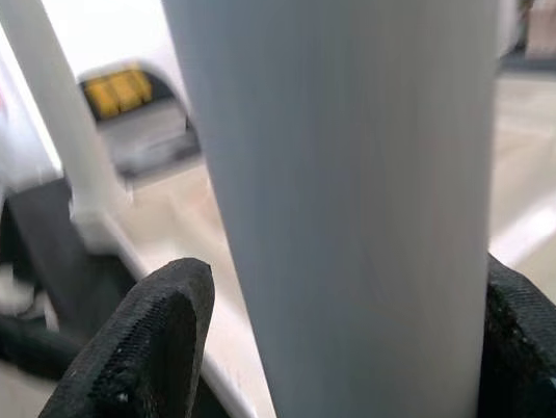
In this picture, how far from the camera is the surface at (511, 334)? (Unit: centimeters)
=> Its depth is about 6.2cm.
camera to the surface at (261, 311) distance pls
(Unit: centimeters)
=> Approximately 6.1cm.
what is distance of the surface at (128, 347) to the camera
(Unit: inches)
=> Close to 2.5in.
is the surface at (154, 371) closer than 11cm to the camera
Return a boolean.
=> True
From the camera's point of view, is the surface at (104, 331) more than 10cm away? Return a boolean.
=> False
